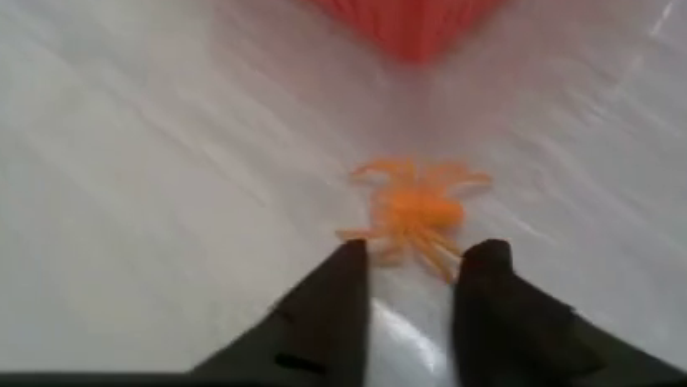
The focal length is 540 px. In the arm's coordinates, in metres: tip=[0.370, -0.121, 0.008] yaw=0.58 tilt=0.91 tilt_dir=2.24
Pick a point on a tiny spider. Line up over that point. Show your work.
Tiny spider: pixel (414, 216)
Going straight down, the gripper lands at: (415, 268)
Offset right in the picture ≈ 0.000 m
Offset up in the picture ≈ 0.011 m
Picture right, in the arm's axes = (cos(yaw), sin(yaw)) = (cos(0.58), sin(0.58)) = (0.836, 0.548)
Picture up, in the arm's axes = (-sin(yaw), cos(yaw)) = (-0.548, 0.836)
Move = offset right × picture right + offset up × picture up = 0.000 × (0.836, 0.548) + 0.011 × (-0.548, 0.836) = (-0.006, 0.009) m
Goal = tip + move = (0.370, -0.121) + (-0.006, 0.009) = (0.364, -0.112) m
Length of the move = √((-0.006)² + 0.009²) = 0.011 m
Lined up to begin with (within 0.02 m)? 0.011 < 0.02, so yes
